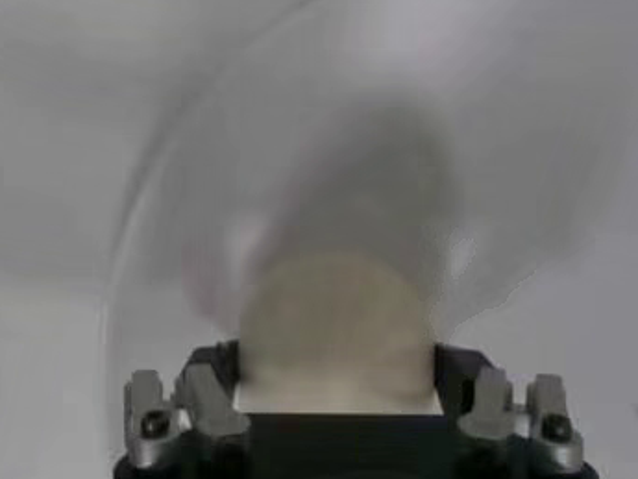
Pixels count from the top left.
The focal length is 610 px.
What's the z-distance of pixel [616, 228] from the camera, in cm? Roughly 24.5 centimetres.
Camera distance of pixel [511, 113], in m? Maybe 0.237 metres.
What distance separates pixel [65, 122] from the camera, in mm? Pixel [65, 122] sits about 240 millimetres away.
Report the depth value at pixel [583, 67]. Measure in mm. I'd estimate 233 millimetres.
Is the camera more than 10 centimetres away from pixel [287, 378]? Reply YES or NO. YES
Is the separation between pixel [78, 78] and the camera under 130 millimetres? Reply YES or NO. NO
